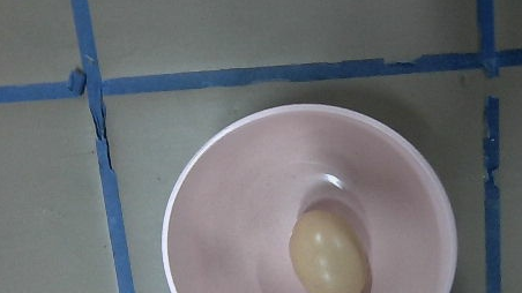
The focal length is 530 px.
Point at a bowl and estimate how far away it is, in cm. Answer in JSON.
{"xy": [288, 160], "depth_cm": 32.2}
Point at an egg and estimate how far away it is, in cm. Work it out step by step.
Location: (326, 250)
Edge pixels: (296, 273), (360, 241)
Size in pixels = sqrt((360 - 296)**2 + (273 - 241)**2) = 72 px
Real size ~ 4.2 cm
Depth = focal length * real size / size in pixels = 530 * 4.2 / 72 = 30.9 cm
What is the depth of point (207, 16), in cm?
31.1
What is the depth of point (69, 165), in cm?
33.0
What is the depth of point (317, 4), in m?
0.310
